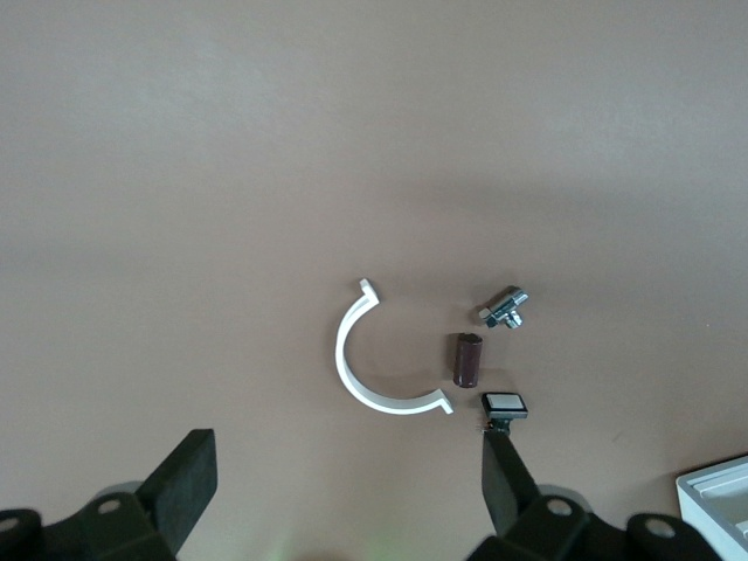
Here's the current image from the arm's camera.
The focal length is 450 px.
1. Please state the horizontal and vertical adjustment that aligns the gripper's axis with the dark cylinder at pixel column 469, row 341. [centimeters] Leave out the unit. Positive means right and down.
11.7, 3.6
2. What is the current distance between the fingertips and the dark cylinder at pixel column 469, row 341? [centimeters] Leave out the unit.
38.6
